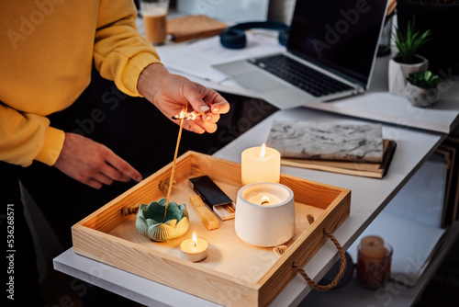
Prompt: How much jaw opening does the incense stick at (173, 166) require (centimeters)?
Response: around 0.3 centimeters

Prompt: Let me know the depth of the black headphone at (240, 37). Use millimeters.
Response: around 1729 millimeters

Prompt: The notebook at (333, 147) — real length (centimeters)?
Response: around 21.4 centimeters

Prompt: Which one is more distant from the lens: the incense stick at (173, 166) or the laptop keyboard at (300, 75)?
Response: the laptop keyboard

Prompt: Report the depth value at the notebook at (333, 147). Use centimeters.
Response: around 130.6 centimeters

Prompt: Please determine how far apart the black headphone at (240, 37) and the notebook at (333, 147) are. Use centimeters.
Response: around 51.5 centimeters

